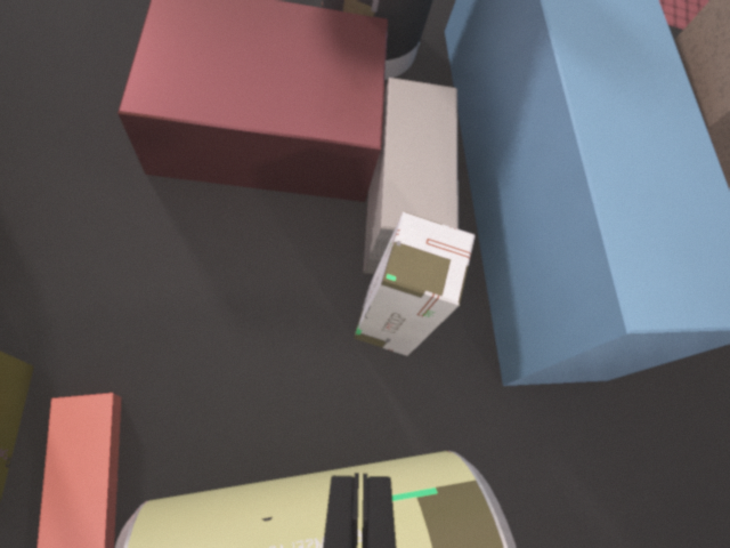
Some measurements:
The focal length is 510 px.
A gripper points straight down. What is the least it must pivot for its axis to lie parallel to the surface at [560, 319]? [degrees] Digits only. 0
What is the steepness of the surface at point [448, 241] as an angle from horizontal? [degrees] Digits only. 0
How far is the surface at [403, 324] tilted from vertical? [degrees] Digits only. 0
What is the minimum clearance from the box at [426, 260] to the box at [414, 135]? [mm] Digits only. 6
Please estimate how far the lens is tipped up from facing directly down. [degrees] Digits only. 23
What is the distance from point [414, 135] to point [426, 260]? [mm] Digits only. 74
